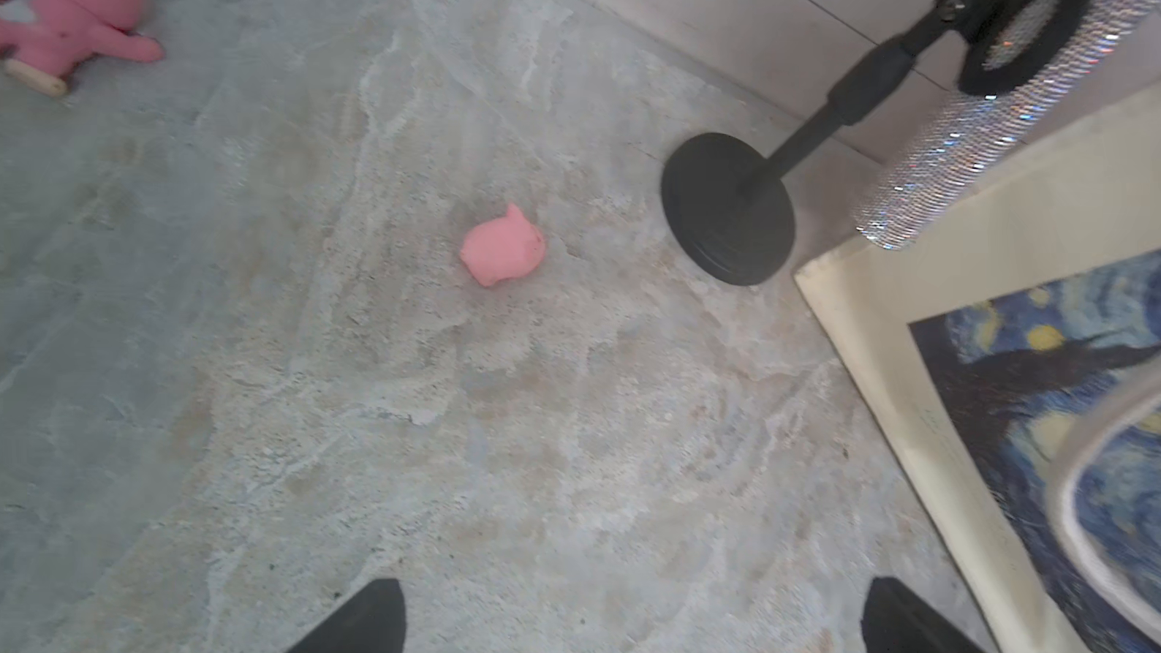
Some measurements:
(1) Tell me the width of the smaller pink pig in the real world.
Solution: Approximately 4.1 cm.
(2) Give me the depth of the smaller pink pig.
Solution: Approximately 25.5 cm.
